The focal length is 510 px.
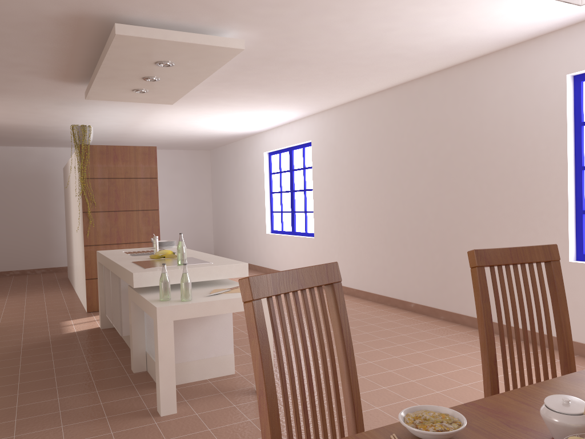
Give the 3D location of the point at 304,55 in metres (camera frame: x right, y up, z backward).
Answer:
(0.11, 1.41, -4.36)

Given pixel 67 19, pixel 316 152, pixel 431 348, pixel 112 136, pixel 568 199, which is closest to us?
pixel 67 19

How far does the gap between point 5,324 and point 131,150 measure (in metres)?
2.42

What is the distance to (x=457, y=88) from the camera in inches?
191

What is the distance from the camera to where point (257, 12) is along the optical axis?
11.0 feet

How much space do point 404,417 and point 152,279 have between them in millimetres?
2622

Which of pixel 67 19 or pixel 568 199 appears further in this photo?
pixel 568 199

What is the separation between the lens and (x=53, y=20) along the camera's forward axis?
11.1 ft

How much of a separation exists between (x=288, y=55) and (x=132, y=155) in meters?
2.80

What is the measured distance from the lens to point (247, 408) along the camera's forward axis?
10.0 feet

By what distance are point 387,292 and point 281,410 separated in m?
3.19

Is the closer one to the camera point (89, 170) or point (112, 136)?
point (89, 170)

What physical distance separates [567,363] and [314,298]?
36.8 inches

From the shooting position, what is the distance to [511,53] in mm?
4296

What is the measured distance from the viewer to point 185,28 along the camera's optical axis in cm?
361

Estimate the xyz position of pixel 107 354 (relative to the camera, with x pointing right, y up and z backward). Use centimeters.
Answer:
(-157, -114, -428)

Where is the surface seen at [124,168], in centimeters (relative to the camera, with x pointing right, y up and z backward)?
(-206, 63, -622)

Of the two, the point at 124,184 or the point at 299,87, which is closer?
the point at 299,87

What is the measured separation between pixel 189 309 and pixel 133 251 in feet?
7.60

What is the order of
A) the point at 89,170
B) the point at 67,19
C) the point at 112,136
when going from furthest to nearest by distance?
the point at 112,136 > the point at 89,170 > the point at 67,19

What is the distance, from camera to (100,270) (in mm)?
5185

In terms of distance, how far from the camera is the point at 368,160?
243 inches

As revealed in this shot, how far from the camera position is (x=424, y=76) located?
207 inches
